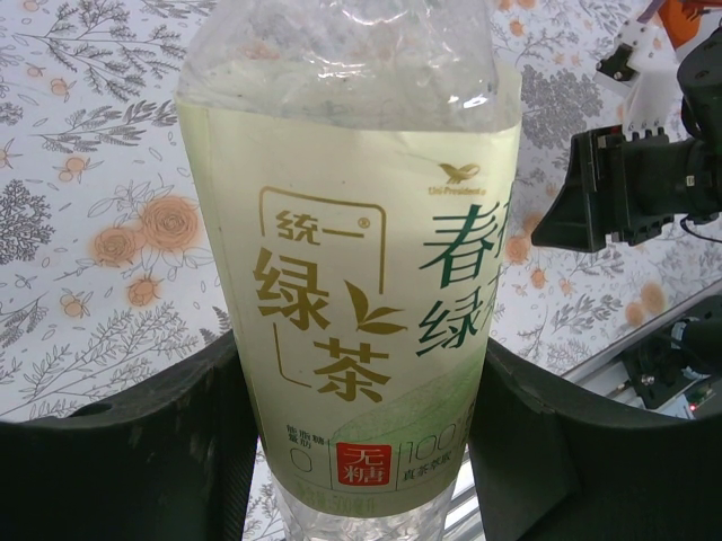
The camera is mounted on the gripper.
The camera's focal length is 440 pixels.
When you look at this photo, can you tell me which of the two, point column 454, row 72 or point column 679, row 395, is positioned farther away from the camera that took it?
point column 679, row 395
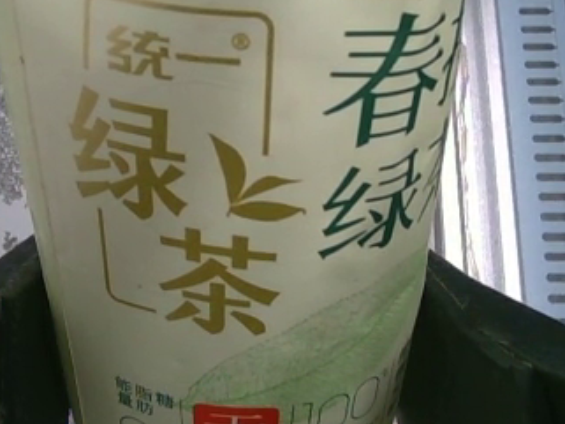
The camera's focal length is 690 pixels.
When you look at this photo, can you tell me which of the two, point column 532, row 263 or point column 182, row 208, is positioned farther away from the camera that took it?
point column 532, row 263
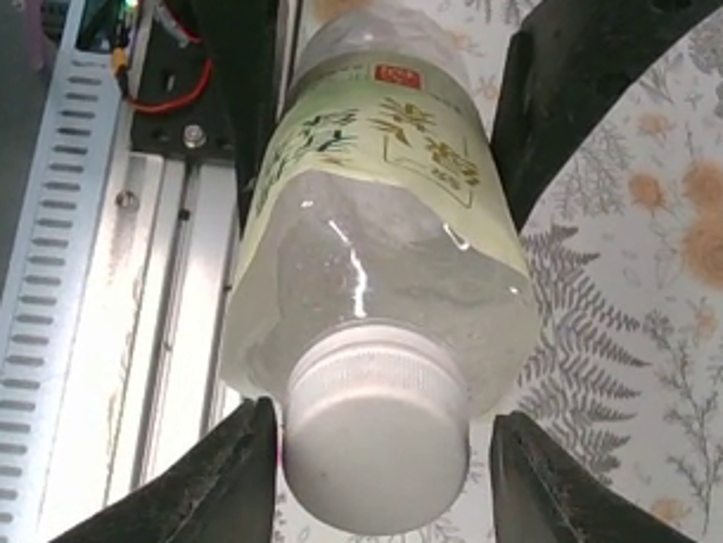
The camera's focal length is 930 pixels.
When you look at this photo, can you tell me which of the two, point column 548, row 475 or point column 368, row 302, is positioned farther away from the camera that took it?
point column 368, row 302
